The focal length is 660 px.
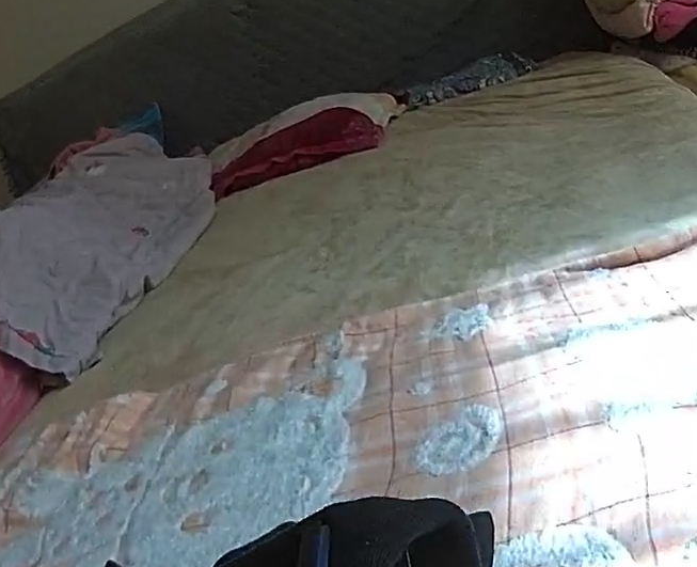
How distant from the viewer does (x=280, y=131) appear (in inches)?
64.10

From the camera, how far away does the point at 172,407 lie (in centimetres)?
64.4

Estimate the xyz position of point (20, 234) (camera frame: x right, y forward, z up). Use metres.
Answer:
(-0.549, 1.011, 0.098)

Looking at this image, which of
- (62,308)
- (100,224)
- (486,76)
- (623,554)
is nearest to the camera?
(623,554)

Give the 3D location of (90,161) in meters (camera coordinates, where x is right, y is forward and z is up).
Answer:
(-0.681, 1.638, 0.340)

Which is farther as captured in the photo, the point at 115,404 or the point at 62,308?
the point at 62,308

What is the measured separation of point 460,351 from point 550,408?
128 mm

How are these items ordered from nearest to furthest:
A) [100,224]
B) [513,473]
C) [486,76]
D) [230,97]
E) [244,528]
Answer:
1. [513,473]
2. [244,528]
3. [100,224]
4. [486,76]
5. [230,97]

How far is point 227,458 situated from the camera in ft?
1.66

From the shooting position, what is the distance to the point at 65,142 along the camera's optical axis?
2.14 metres

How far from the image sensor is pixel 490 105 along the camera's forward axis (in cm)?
139.9

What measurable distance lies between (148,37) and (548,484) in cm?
206.8

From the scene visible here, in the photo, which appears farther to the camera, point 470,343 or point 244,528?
point 470,343

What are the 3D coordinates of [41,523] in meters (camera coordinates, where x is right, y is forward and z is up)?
(-0.289, 0.533, -0.215)

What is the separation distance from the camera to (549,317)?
0.53 meters

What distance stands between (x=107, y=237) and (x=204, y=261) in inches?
8.51

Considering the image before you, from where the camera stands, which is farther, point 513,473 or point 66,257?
point 66,257

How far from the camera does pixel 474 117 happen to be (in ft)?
4.39

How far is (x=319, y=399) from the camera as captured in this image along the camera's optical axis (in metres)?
0.54

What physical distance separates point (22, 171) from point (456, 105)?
5.230ft

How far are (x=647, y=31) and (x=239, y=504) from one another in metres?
1.40

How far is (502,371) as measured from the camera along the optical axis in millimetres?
484

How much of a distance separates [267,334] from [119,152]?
1212 mm
